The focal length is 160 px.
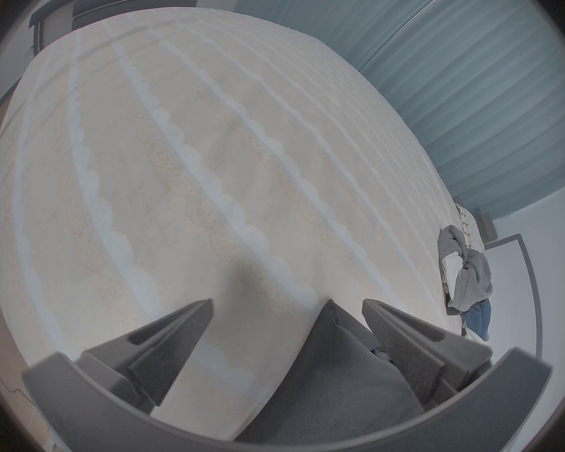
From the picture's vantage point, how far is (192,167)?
0.370ft

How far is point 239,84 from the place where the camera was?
0.549ft

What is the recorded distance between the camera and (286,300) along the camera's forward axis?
115mm

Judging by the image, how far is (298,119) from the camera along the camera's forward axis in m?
0.191

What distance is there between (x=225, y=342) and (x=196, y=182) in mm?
111

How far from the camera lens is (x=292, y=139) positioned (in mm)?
171

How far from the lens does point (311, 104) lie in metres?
0.223

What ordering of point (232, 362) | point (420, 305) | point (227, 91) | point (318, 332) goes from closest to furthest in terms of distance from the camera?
point (232, 362) → point (318, 332) → point (227, 91) → point (420, 305)

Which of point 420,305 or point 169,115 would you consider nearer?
point 169,115

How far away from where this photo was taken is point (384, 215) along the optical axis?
8.39 inches

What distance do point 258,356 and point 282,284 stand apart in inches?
2.10

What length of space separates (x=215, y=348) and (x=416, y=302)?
0.276m

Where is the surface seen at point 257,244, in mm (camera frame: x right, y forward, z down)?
(-18, 119, 13)

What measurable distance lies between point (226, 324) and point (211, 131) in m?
0.154

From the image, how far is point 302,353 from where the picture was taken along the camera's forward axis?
0.104 m

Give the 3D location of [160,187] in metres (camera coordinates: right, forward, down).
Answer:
(-0.085, 0.098, -0.026)

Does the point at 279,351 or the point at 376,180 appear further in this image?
the point at 376,180

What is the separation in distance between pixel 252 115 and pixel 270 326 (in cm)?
19.9

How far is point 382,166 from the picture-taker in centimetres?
26.8

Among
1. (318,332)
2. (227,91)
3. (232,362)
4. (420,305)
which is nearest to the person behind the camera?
(232,362)

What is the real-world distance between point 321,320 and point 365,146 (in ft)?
0.934

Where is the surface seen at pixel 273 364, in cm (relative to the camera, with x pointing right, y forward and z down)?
(-0.7, 9.4, 9.7)

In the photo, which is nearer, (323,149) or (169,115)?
(169,115)
